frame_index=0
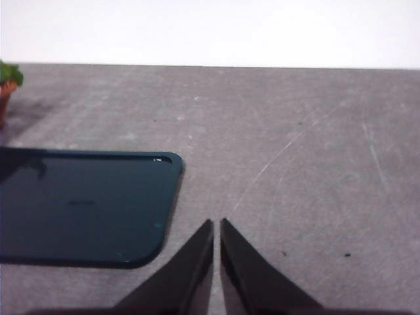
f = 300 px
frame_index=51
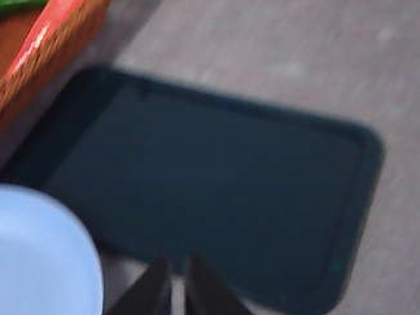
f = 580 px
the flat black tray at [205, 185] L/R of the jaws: Right
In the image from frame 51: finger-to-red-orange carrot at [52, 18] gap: 0.41 m
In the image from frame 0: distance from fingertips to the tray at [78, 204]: 0.23 m
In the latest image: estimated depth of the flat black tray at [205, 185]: 0.43 m
